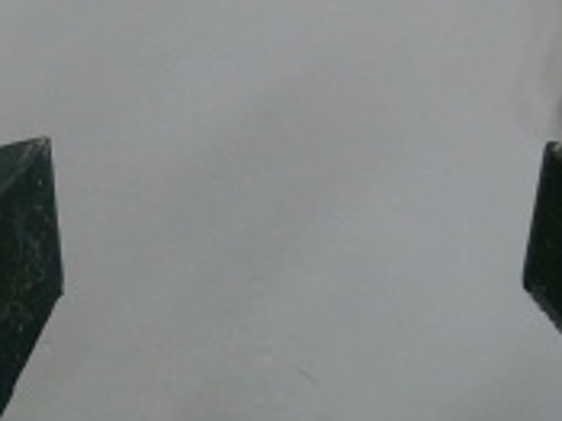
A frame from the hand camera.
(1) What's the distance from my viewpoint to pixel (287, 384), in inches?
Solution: About 7.8 inches
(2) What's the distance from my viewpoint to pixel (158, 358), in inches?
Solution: About 7.8 inches
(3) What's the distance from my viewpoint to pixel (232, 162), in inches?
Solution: About 8.6 inches
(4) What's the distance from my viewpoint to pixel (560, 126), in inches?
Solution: About 9.2 inches
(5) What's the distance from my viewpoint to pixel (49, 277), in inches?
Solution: About 4.0 inches
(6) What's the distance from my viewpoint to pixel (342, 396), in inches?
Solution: About 7.8 inches
